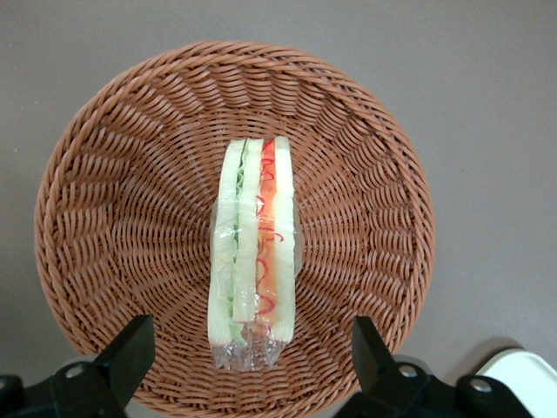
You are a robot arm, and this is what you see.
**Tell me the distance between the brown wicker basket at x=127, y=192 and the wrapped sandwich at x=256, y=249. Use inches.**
5.7

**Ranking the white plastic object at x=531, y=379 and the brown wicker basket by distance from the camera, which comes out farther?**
white plastic object

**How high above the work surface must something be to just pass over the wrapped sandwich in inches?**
5.1

